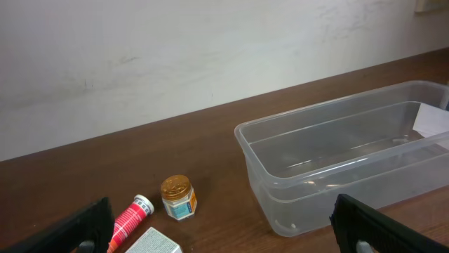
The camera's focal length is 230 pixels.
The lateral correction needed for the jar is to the left.
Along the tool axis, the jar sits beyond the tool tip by 15.9 cm.
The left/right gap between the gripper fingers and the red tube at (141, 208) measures 11.4 cm left.
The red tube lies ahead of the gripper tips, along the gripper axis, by 15.7 cm.
